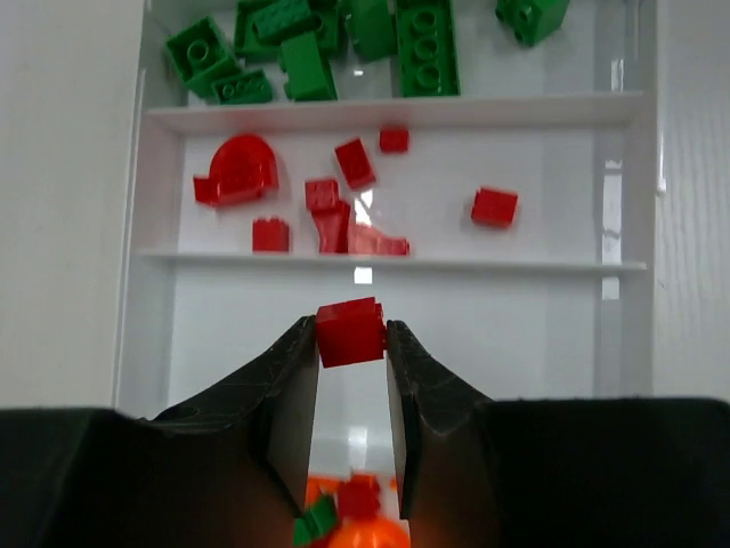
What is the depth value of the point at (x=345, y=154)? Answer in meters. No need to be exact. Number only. 0.25
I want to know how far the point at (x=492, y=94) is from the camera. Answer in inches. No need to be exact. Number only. 10
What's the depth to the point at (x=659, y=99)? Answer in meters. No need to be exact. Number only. 0.19
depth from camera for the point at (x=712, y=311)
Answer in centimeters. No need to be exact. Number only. 22
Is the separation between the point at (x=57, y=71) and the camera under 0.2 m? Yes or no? no
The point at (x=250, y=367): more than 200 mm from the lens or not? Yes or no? no
